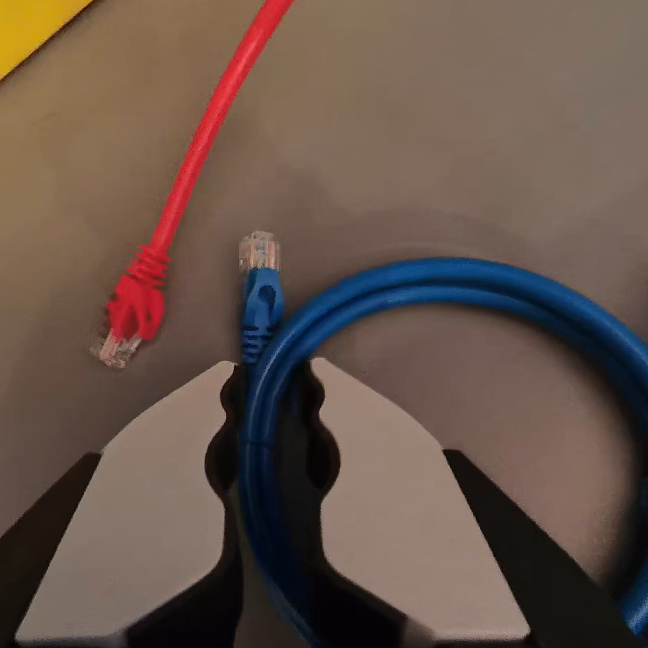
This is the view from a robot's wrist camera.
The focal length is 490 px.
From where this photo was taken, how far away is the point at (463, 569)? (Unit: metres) 0.070 metres.
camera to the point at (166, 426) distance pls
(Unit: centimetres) 9.8 centimetres.
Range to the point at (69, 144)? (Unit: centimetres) 19.2 centimetres.
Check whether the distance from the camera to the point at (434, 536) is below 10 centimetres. Yes.
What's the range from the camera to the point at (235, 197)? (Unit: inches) 6.7 inches.
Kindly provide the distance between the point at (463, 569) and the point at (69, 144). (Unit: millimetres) 200 millimetres.
